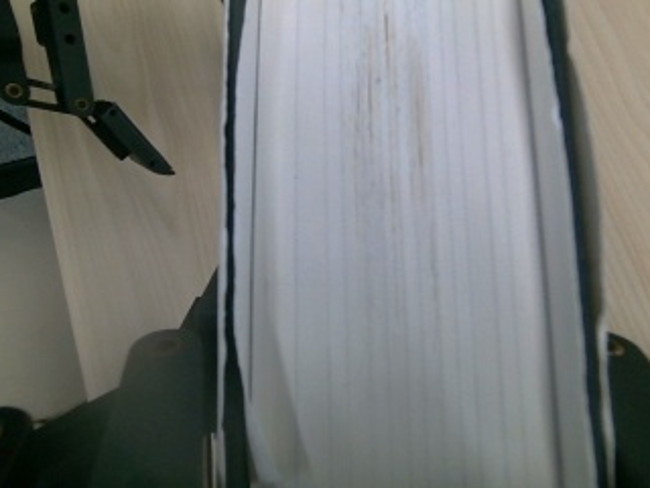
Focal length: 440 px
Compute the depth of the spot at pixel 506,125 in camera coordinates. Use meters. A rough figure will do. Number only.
0.07
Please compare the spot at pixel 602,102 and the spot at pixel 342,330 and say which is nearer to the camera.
spot at pixel 342,330
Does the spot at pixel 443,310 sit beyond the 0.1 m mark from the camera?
nope
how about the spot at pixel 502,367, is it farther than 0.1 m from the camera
nope
